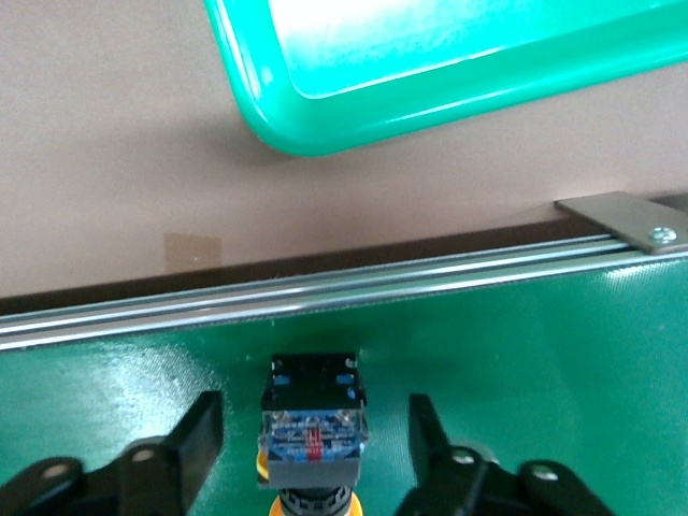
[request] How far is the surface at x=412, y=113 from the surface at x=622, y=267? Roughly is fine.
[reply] 10 cm
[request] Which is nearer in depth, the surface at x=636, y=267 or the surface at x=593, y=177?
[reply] the surface at x=636, y=267
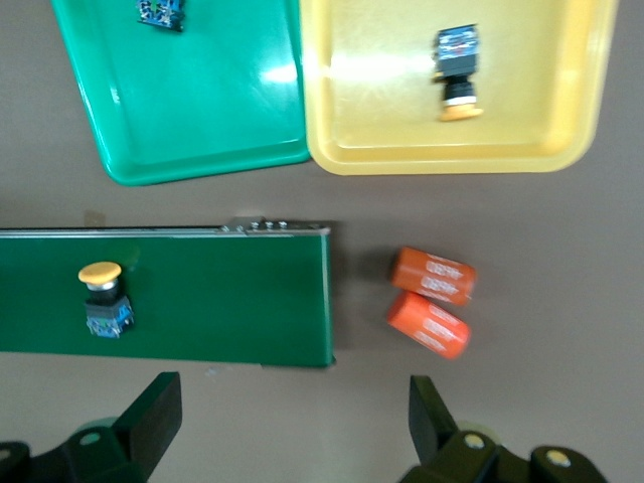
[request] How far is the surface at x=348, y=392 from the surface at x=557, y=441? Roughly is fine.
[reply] 27 cm
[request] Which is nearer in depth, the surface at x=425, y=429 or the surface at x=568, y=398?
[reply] the surface at x=425, y=429
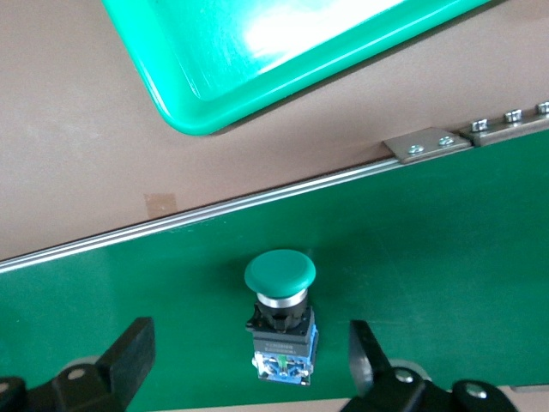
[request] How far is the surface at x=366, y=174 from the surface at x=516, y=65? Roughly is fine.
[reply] 13 cm
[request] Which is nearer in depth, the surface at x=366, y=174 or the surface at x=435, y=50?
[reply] the surface at x=366, y=174
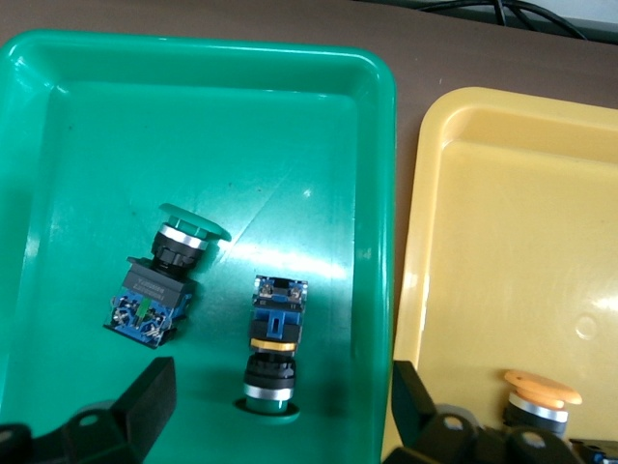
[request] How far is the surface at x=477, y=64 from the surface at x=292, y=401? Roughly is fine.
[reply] 27 cm
